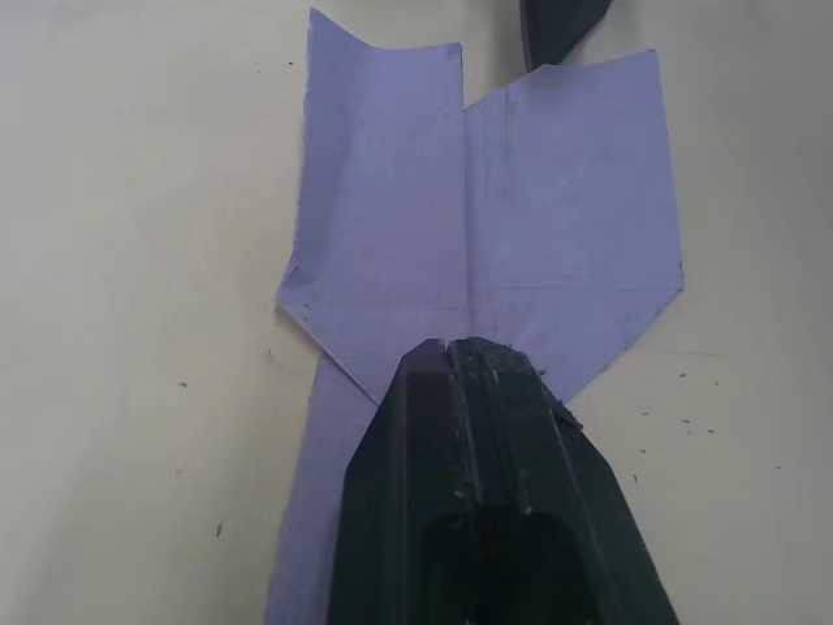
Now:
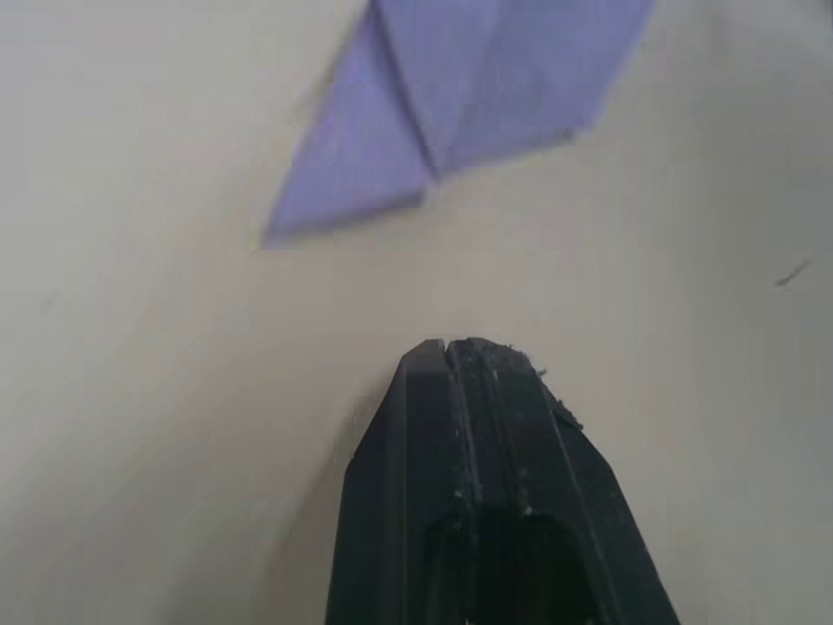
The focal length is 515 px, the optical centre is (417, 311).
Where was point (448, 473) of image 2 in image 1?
on the gripper
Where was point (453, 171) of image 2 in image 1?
hidden
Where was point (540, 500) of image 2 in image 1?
on the gripper
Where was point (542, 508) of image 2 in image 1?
on the gripper
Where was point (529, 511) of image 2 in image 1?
on the gripper
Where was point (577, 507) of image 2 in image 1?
on the gripper
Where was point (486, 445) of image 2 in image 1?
on the gripper
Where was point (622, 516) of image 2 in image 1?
on the gripper
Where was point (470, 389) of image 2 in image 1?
on the gripper
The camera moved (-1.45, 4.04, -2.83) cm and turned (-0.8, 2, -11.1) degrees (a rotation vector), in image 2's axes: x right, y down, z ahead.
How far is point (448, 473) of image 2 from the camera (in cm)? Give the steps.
Same point in image 1: it moves with the camera, so can't triangulate
Depth ≈ 6.0 cm
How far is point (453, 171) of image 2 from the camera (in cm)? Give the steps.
Same point in image 1: hidden, so can't triangulate
Depth ≈ 11.7 cm
